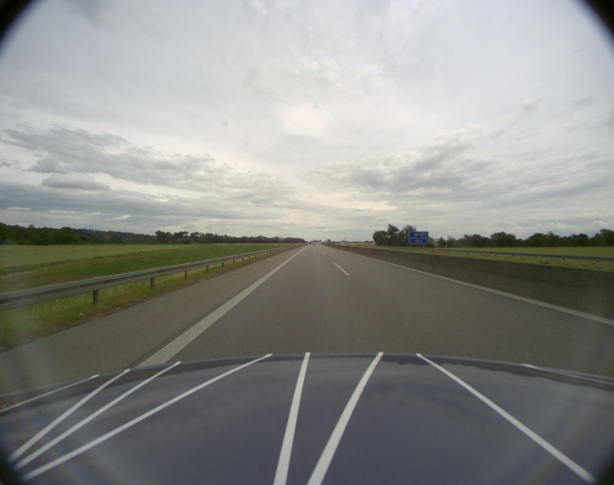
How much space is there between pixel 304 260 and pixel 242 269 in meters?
7.07

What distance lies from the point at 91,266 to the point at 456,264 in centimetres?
4019

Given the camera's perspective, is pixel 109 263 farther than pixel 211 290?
Yes

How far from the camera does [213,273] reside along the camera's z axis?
12.0m

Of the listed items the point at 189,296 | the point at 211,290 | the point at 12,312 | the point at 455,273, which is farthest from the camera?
the point at 455,273

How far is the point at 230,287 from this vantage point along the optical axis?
8.31 m

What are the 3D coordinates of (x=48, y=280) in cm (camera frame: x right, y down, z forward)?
(-2278, 308, 1895)

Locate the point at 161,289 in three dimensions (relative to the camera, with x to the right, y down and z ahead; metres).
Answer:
(-5.14, 1.56, 7.54)

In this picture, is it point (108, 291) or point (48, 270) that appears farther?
point (48, 270)

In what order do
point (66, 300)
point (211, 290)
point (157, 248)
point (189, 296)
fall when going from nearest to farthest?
point (66, 300) < point (189, 296) < point (211, 290) < point (157, 248)

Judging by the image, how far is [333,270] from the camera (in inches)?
477

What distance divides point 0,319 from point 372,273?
11235mm

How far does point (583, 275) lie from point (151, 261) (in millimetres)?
47426

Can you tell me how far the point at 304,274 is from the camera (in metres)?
10.9

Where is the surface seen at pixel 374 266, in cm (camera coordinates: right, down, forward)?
(426, 135, 1385)

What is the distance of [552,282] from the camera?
203 inches

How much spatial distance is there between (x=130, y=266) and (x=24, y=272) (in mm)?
9498

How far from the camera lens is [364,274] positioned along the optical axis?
1077cm

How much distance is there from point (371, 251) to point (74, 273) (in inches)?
1217

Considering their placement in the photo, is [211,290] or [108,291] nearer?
[108,291]

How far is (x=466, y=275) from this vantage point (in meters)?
7.96

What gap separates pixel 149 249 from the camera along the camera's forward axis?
210 ft

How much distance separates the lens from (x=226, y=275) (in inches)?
446
